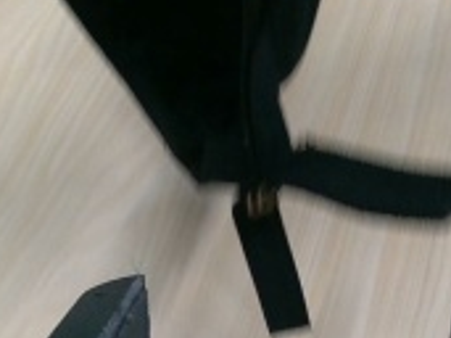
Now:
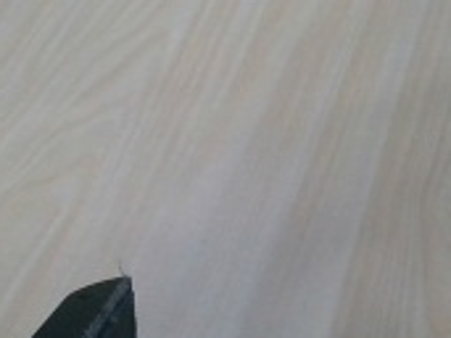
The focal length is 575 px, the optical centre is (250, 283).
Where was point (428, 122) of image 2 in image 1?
[413, 255]
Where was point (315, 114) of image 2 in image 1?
[311, 243]
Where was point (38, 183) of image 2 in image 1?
[56, 307]
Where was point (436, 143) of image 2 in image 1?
[420, 278]
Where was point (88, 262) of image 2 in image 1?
out of view
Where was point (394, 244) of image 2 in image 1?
out of view
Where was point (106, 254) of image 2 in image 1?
out of view
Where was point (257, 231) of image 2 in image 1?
out of view
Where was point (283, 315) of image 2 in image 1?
out of view
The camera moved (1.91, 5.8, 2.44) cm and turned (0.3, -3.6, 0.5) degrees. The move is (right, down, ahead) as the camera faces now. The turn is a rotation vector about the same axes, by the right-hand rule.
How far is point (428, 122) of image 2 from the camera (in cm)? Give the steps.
Same point in image 1: (413, 255)
Lens distortion: small
Corrected for the turn = (413, 255) rotated by (-0.3, 3.6, -0.5) degrees = (453, 256)
Parallax in y = 256 - 122 = 134 px
Pixels from centre = 256 - 283 = -27 px
Depth = (focal length * move down - pixels from centre * move ahead) / parallax = (575 * 5.8 - (-27) * 2.44) / 134 = (3335 - (-65.88)) / 134 = 3400.88 / 134 = 25.4 cm
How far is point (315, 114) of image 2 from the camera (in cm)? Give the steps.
Same point in image 1: (311, 243)
Lens distortion: small
Corrected for the turn = (311, 243) rotated by (-0.3, 3.6, -0.5) degrees = (347, 245)
Parallax in y = 245 - 114 = 131 px
Pixels from centre = 245 - 283 = -38 px
Depth = (focal length * move down - pixels from centre * move ahead) / parallax = (575 * 5.8 - (-38) * 2.44) / 131 = (3335 - (-92.72)) / 131 = 3427.72 / 131 = 26.2 cm
